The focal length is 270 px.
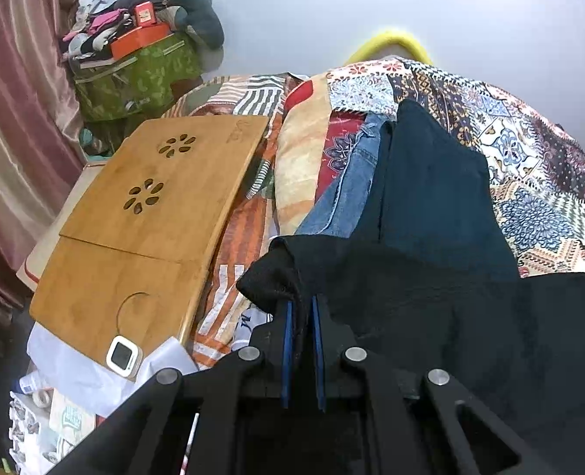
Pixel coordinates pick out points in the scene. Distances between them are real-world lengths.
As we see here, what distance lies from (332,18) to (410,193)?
3.775ft

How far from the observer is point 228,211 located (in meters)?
0.372

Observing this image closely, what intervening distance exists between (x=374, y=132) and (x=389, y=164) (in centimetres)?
6.9

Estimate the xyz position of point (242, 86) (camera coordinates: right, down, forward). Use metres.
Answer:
(-0.148, -0.431, 0.669)

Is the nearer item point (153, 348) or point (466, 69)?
point (153, 348)

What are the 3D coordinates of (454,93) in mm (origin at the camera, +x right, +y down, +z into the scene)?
(346, -312, 434)

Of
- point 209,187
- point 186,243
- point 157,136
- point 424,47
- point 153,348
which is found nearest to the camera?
point 153,348

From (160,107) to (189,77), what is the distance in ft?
0.872

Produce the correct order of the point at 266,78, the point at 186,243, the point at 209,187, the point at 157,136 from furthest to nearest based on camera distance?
the point at 266,78 → the point at 157,136 → the point at 209,187 → the point at 186,243

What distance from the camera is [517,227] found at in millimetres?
280

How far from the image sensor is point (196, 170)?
42.0 centimetres

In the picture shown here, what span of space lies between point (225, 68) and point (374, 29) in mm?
804

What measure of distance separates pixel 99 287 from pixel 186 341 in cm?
16.1

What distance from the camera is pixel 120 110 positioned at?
3.248ft

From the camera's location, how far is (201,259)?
1.063ft

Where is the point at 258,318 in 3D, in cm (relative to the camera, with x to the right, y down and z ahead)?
(-4.1, 9.5, 30.2)

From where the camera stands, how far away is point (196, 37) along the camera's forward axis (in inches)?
38.51

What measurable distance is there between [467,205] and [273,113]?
1.485ft

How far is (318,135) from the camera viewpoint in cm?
40.5

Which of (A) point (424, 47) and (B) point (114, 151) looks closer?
(A) point (424, 47)

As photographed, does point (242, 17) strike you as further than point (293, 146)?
Yes

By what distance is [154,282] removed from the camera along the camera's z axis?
30.5cm

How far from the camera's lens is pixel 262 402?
6.6cm
